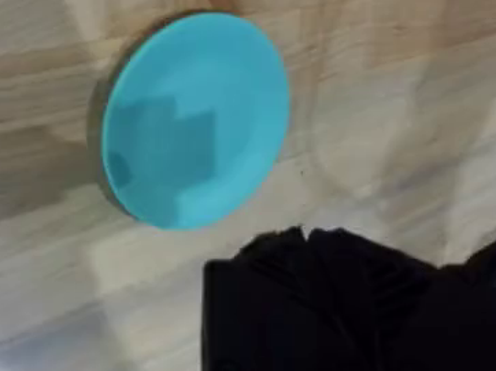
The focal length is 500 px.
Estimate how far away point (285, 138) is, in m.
0.307
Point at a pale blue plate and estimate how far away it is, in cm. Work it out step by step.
Location: (193, 128)
Edges: (151, 223), (239, 18)
Apparent span = √((239 - 151)² + (223 - 18)²) = 223 px
Real span ≈ 11.2 cm
Depth = focal length · real span / apparent span = 500 · 11.2 / 223 = 25.1 cm
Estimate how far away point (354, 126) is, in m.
0.339
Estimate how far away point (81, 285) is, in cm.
26.7
